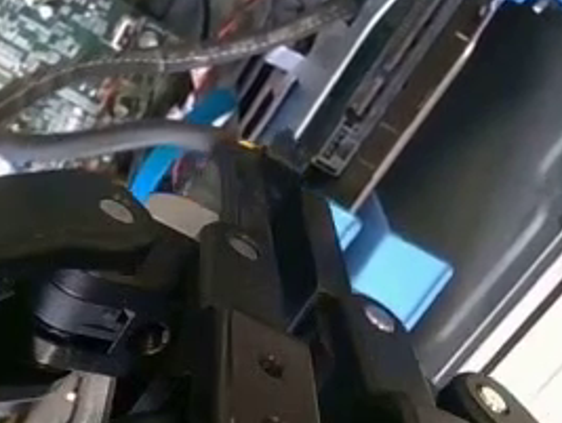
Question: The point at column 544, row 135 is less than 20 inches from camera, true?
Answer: yes

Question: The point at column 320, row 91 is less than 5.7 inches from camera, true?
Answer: no

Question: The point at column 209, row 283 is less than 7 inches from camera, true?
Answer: yes

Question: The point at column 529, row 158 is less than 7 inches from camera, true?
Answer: no

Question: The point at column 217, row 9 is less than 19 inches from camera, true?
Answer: yes

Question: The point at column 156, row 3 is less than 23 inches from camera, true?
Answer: yes

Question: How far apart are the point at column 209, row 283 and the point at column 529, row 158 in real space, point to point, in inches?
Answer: 6.4 inches

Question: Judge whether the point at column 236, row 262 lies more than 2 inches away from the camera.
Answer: yes

